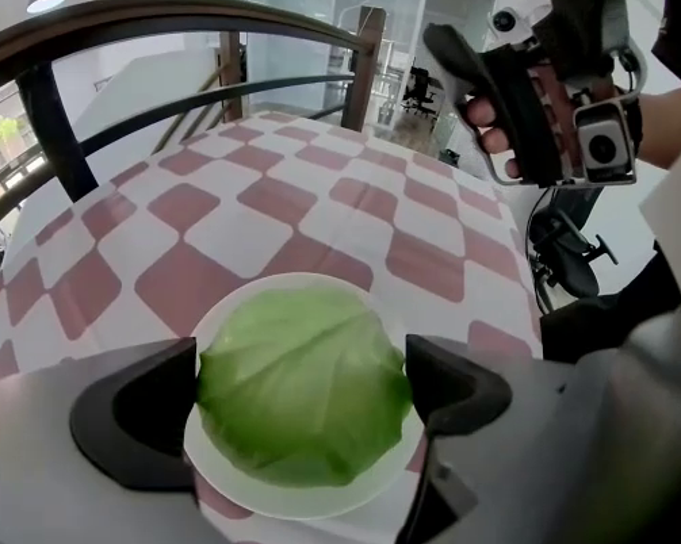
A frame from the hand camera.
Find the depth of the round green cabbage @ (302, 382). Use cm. Its depth is about 7.8 centimetres.
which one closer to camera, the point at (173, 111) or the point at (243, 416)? It looks like the point at (243, 416) is nearer.
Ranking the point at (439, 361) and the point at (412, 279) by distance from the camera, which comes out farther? Probably the point at (412, 279).
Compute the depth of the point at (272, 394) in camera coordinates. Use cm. Looks like 7.5 centimetres.
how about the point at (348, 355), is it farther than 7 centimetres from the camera Yes
